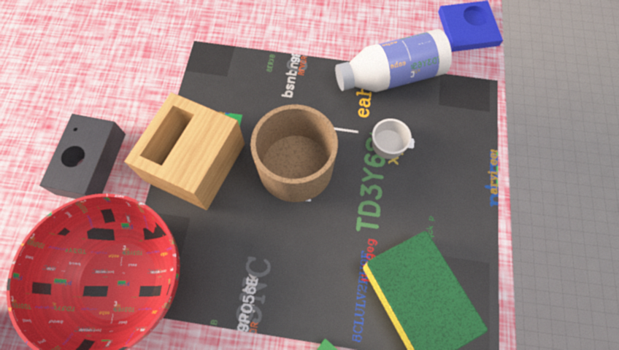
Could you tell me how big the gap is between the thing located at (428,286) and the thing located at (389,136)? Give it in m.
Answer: 0.090 meters
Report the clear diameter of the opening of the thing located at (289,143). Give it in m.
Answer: 0.076 meters
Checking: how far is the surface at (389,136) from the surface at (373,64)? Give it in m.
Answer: 0.083 meters
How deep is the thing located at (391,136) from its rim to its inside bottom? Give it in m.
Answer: 0.018 meters
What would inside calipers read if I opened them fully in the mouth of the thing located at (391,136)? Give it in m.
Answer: 0.038 meters
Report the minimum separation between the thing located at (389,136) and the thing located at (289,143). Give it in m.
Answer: 0.047 meters
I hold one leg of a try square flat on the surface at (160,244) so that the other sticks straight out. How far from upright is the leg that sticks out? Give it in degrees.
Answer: 45 deg
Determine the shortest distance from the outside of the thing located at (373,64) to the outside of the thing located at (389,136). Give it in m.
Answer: 0.038 meters
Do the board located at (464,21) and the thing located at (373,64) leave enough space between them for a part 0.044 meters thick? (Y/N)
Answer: N
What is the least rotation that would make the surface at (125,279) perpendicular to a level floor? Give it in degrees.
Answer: 90 deg
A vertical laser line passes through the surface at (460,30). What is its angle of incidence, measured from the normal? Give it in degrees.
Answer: 0 deg
